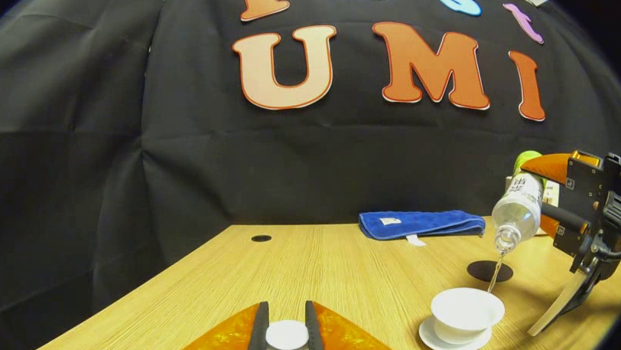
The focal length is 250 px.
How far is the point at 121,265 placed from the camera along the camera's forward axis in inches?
18.15

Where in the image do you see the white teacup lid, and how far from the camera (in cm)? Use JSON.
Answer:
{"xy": [287, 336], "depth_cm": 9.3}

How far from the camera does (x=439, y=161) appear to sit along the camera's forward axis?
0.65 meters

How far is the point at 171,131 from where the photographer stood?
63.2 cm

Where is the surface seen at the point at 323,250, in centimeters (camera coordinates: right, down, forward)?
(3.3, 19.4, 53.8)

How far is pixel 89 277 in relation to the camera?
353 mm

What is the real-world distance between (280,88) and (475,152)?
0.62m

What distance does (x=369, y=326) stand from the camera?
24.2 centimetres

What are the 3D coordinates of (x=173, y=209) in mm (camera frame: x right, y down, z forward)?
(-418, 111, 654)

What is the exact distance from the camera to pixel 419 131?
2.098 feet

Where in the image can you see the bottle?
(517, 211)

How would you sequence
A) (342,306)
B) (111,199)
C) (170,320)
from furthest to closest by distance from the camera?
(111,199)
(342,306)
(170,320)

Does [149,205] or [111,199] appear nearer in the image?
[111,199]

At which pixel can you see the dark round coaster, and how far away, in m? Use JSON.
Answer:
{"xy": [486, 270], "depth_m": 0.341}

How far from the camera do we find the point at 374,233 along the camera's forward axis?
618 mm

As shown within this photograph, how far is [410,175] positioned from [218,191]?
1.873 feet

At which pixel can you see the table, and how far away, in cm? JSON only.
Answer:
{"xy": [330, 266], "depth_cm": 44.3}

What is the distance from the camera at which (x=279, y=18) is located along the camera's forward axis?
0.61 m

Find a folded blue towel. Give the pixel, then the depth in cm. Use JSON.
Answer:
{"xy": [421, 224], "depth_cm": 61.0}

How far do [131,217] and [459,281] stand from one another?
0.79m

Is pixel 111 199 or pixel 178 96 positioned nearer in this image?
pixel 111 199

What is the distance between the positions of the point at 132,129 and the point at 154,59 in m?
0.28
